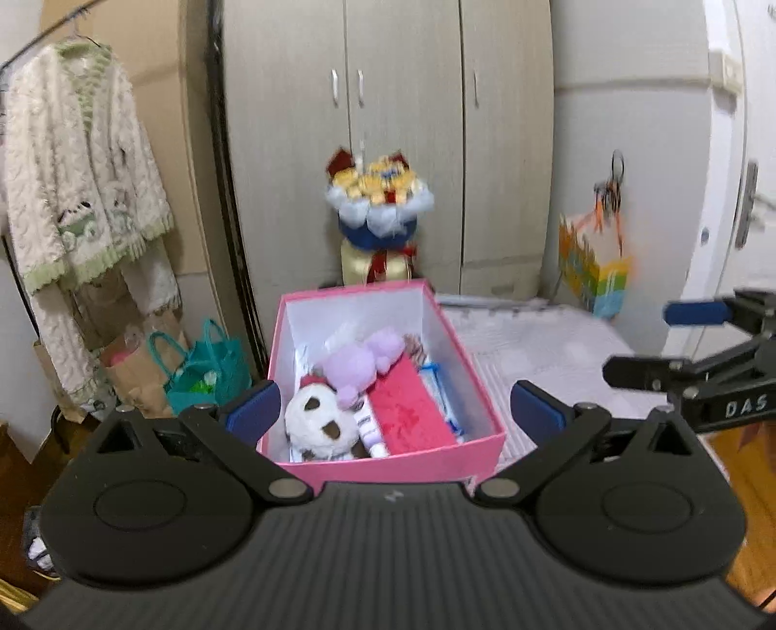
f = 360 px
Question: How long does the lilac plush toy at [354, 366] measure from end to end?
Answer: 9.8 cm

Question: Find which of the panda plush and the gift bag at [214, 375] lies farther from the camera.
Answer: The gift bag

